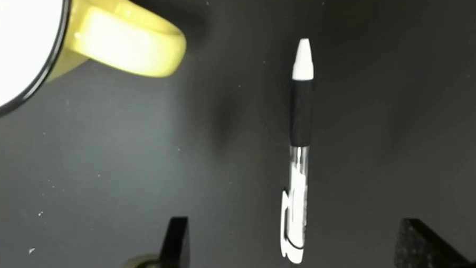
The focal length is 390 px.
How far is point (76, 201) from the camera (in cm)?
23.3
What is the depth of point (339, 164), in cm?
22.2
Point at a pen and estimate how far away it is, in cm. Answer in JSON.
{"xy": [294, 196], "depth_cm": 22.4}
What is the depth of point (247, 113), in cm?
21.0
